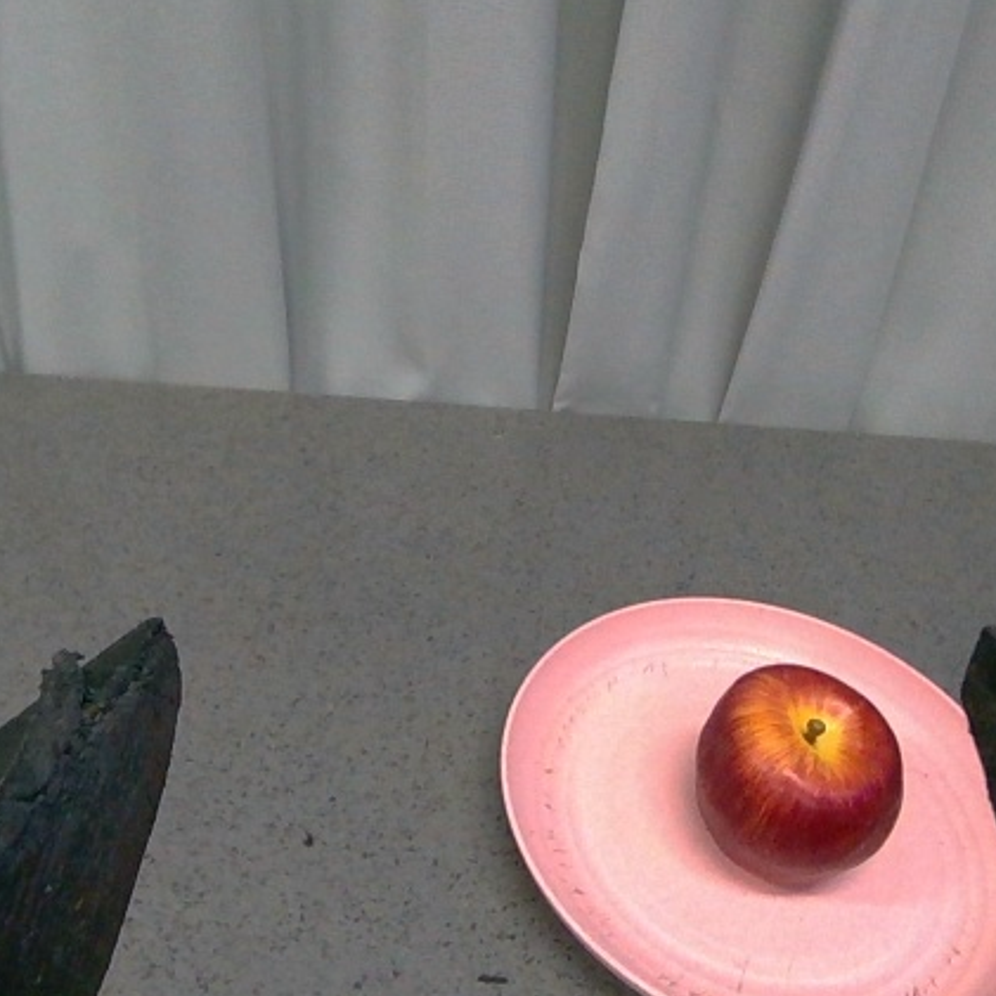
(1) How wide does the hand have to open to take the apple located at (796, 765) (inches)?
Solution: roughly 3.0 in
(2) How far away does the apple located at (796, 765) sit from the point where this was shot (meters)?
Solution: 0.358 m or so.
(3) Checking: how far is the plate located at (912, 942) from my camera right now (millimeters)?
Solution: It's about 368 mm away.
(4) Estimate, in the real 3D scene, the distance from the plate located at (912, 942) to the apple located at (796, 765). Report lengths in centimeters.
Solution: Somewhere around 9.0 cm.
